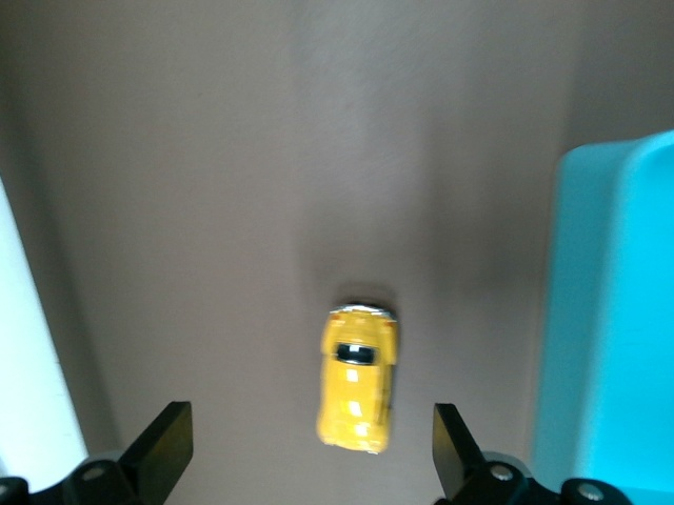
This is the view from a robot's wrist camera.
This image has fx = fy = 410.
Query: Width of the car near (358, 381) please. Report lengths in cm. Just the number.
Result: 4.5
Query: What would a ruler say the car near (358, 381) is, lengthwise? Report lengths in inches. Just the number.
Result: 3.9
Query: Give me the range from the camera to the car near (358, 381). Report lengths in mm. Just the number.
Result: 251
